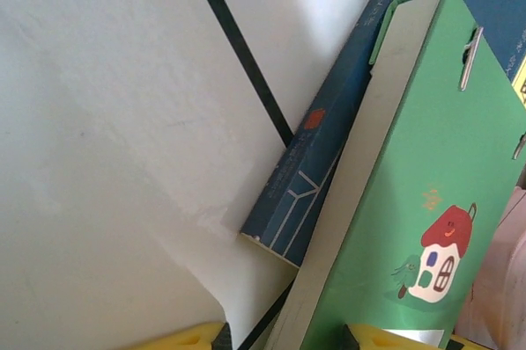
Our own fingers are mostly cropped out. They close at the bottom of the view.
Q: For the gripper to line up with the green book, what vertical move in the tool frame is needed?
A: up: 1.8 in
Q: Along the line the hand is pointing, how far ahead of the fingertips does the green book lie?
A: 0.9 in
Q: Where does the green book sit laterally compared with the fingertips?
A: right: 1.6 in
